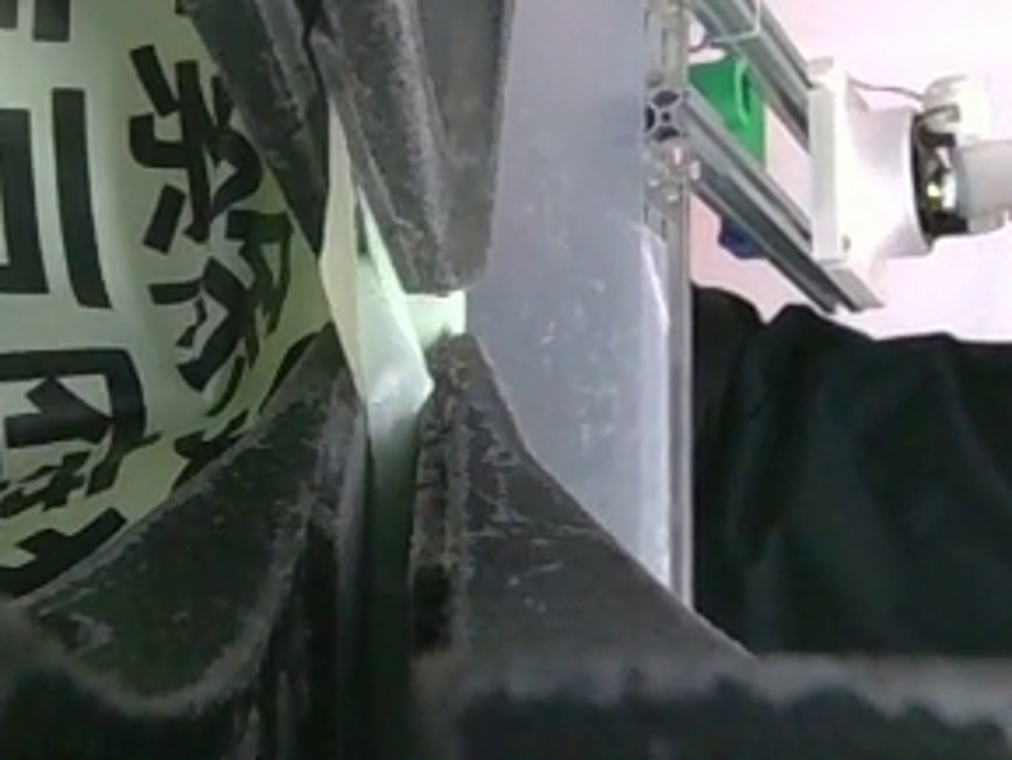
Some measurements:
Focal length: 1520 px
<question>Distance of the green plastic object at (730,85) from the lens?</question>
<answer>It's about 36.7 inches away.</answer>
